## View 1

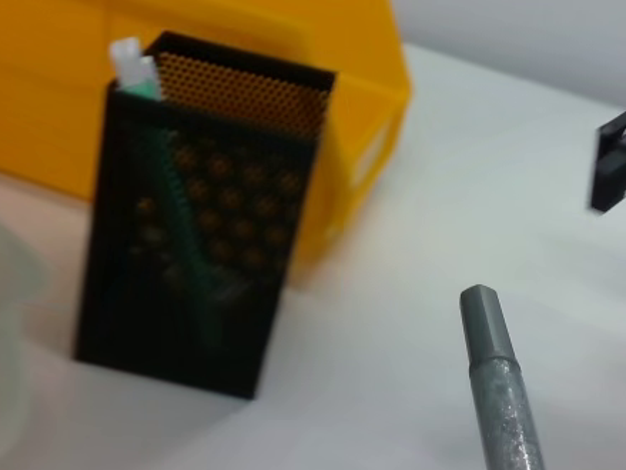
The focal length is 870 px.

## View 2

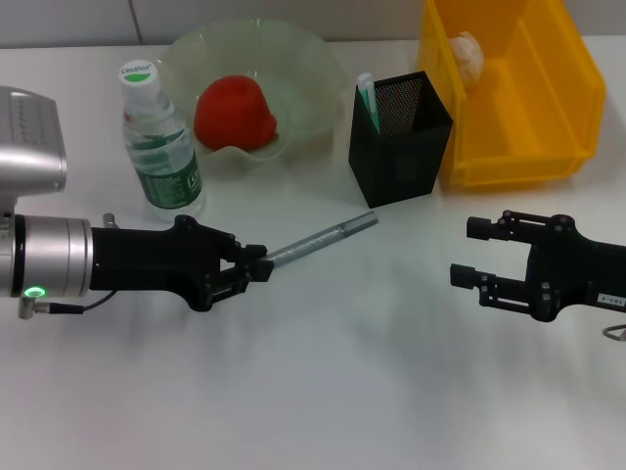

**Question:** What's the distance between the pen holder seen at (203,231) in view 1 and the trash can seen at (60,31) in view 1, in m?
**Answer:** about 0.143 meters

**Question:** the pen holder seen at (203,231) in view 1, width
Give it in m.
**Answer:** about 0.069 meters

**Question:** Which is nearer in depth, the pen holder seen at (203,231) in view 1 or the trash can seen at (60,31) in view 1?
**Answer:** the pen holder

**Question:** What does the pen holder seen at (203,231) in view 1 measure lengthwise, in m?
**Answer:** about 0.130 meters

